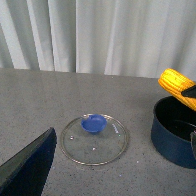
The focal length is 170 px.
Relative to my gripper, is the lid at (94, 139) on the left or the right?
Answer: left
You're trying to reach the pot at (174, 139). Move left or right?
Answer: right
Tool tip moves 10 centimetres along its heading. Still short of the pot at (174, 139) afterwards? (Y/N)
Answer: Y.
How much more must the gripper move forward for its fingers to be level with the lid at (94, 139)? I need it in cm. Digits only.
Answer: 23.7
